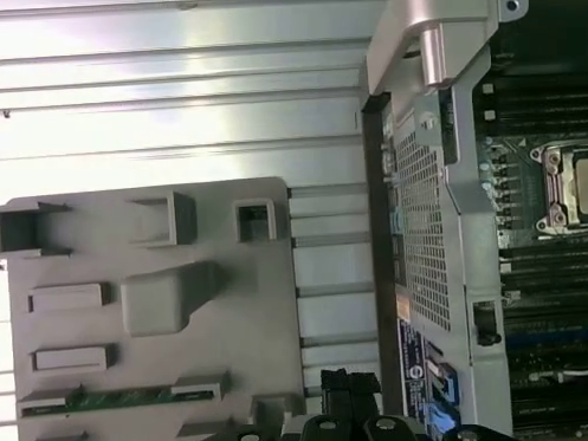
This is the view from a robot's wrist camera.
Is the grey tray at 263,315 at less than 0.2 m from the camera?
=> no
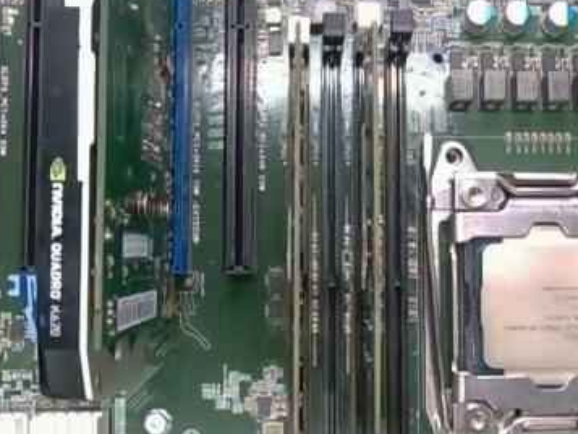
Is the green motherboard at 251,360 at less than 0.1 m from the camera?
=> no
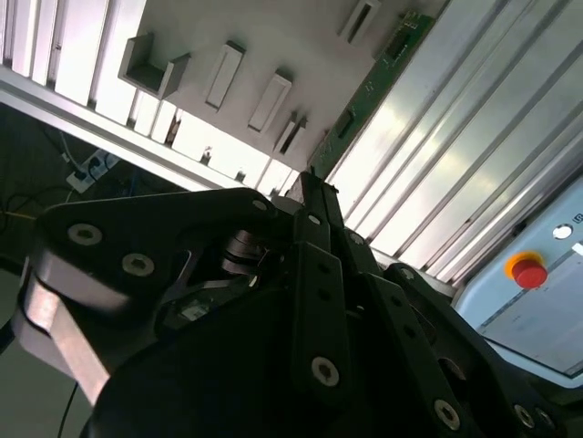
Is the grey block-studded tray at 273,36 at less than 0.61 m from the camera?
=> yes
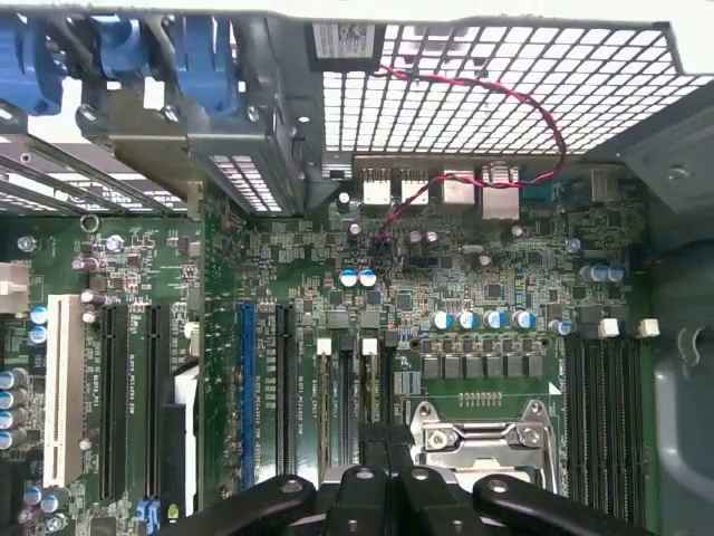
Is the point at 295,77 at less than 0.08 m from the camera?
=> no
